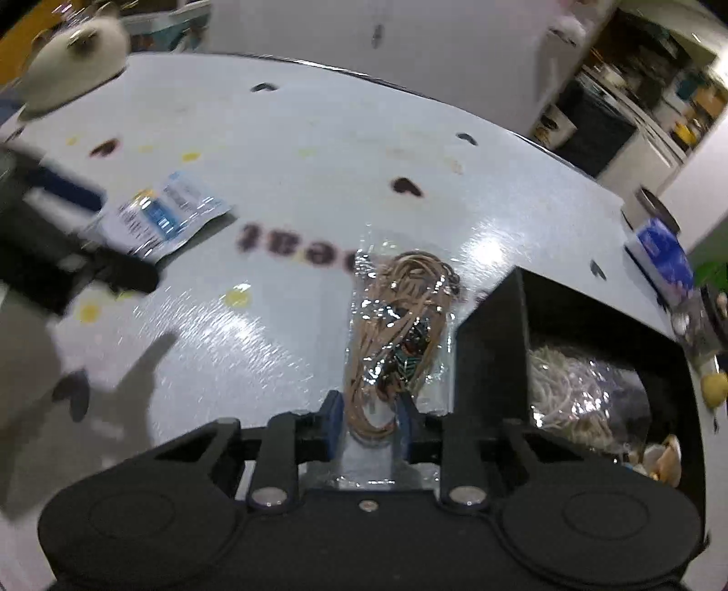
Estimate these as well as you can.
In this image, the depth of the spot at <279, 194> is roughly 0.24 meters.
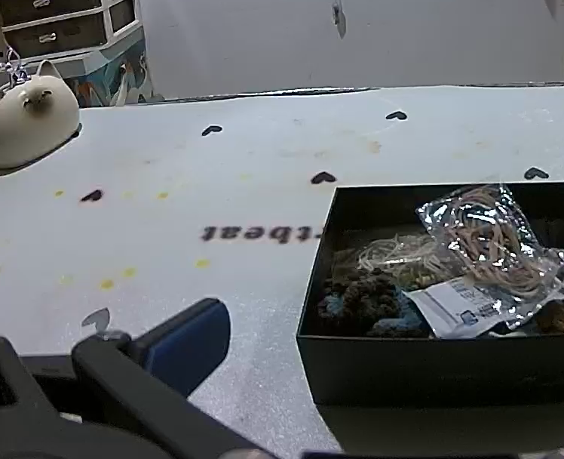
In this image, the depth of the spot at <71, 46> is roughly 1.30 meters.
